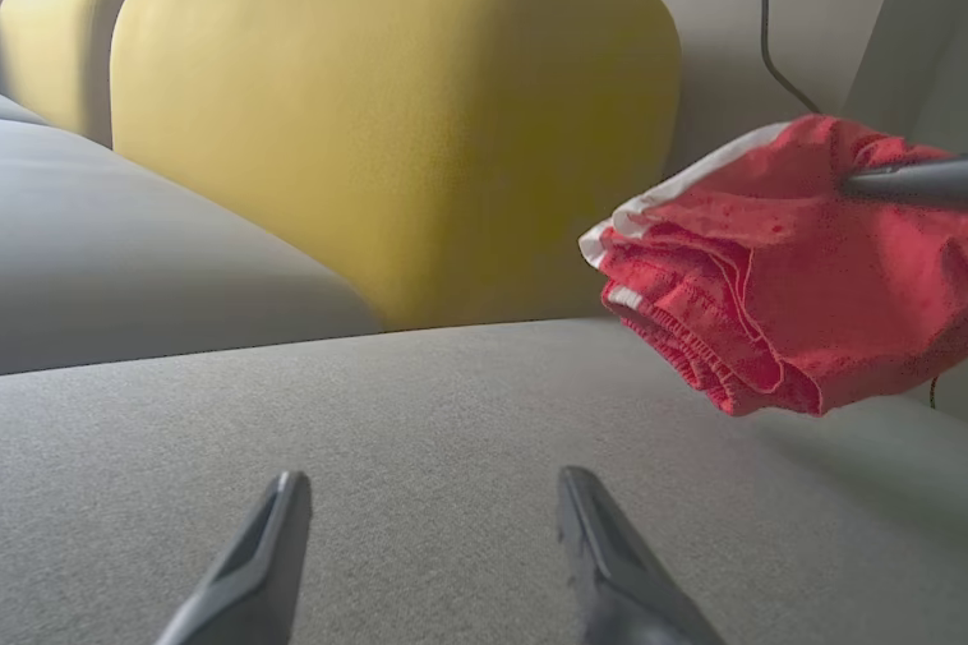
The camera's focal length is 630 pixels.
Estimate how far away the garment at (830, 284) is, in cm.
31.4
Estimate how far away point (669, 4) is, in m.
0.661
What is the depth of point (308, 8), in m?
0.689
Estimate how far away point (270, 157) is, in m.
0.765
